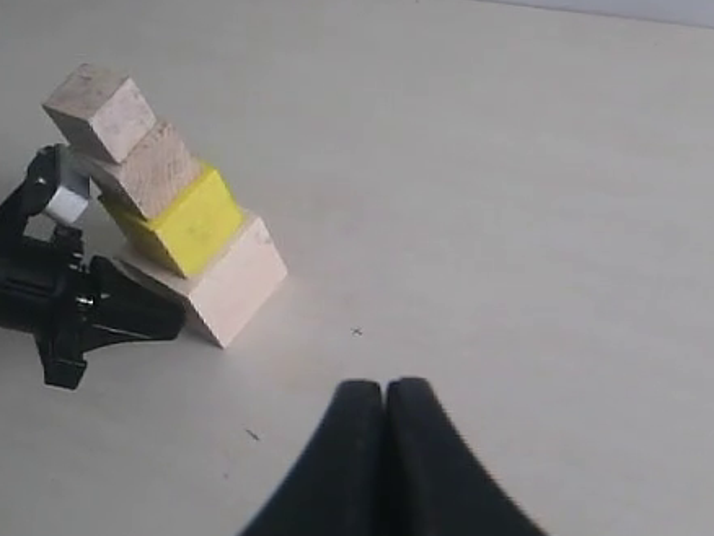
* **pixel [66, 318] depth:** 21 in
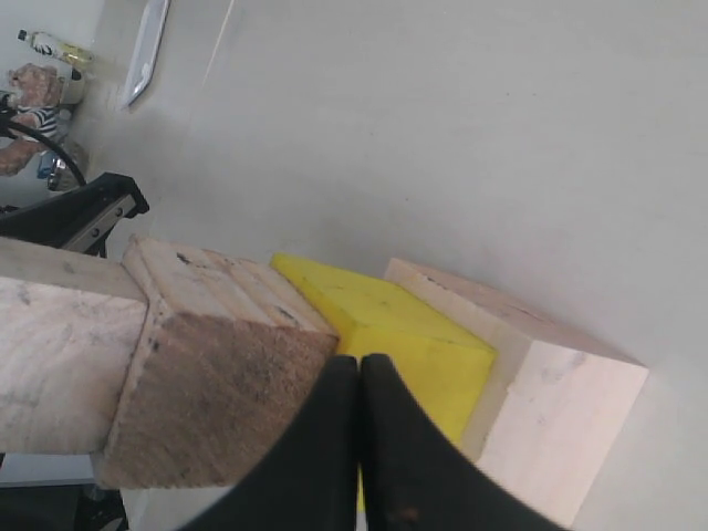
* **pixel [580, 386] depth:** 8 in
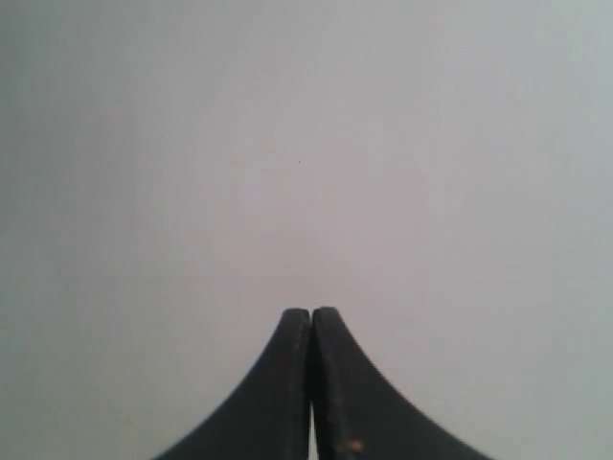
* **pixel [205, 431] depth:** 3 in
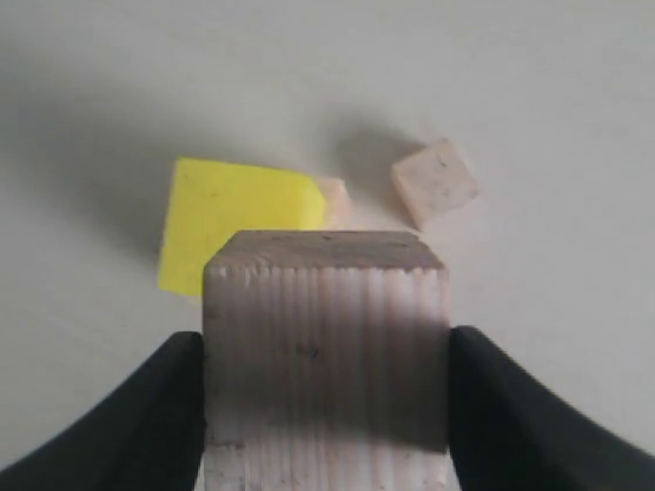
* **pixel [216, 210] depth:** 10 in
